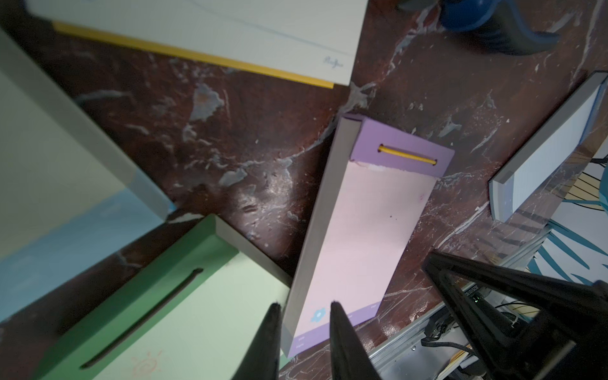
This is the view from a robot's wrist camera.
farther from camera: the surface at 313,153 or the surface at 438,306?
The surface at 438,306
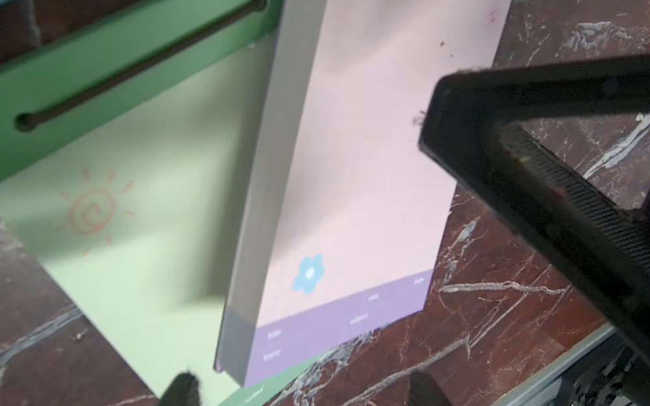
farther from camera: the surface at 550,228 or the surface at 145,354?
The surface at 145,354
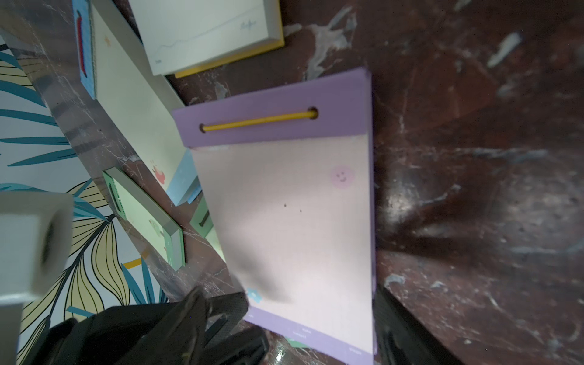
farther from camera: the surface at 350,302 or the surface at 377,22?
The surface at 350,302
